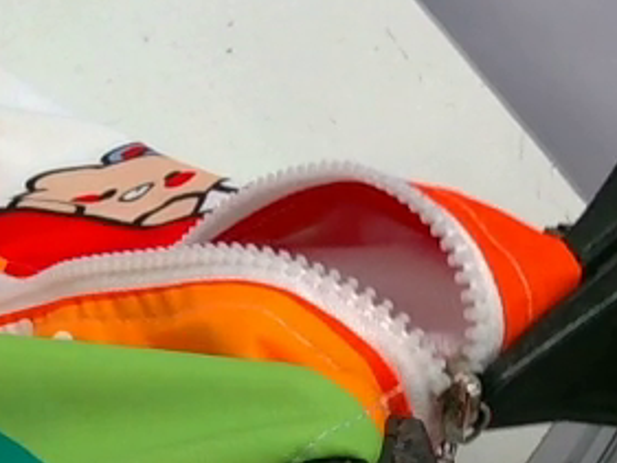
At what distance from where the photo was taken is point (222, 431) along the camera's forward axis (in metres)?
0.127

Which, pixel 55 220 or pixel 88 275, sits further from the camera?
pixel 55 220

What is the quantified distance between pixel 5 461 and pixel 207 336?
0.037 meters

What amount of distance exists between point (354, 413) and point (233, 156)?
379mm

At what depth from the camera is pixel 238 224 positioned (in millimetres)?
178

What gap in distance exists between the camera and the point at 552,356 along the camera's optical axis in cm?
15.5

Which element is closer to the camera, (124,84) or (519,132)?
(124,84)

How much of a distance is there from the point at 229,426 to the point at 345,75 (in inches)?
18.85

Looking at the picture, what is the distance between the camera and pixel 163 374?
132 millimetres

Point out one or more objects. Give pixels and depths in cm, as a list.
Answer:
- zipper [275, 266]: 15.5 cm

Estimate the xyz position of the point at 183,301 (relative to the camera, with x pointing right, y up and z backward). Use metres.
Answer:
(-0.021, -0.012, -0.152)

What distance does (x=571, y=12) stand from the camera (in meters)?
0.658

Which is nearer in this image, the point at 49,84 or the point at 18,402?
the point at 18,402

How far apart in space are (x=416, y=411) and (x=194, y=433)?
40 millimetres

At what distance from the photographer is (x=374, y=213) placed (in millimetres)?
168

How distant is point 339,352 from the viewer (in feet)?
0.474

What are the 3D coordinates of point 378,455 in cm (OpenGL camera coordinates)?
(1.0, -3.2, -11.9)

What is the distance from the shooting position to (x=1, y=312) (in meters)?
0.161
